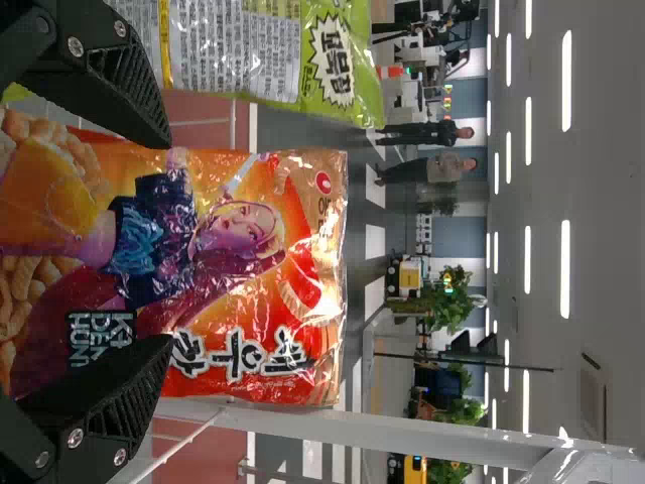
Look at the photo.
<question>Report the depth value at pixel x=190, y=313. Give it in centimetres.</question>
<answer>about 21.4 cm</answer>
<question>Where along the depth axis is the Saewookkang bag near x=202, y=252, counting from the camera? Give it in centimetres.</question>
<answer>about 21.7 cm</answer>
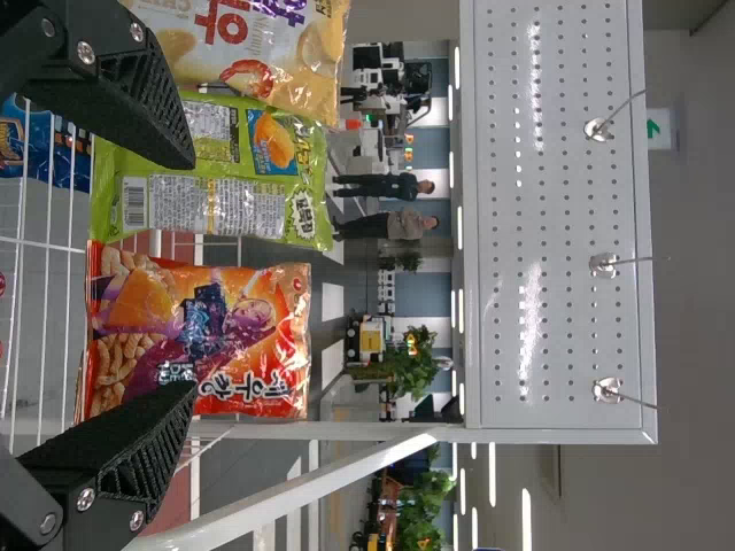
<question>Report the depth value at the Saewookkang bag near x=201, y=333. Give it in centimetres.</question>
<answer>about 41.8 cm</answer>
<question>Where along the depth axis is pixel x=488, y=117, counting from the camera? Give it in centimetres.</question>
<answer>about 45.8 cm</answer>
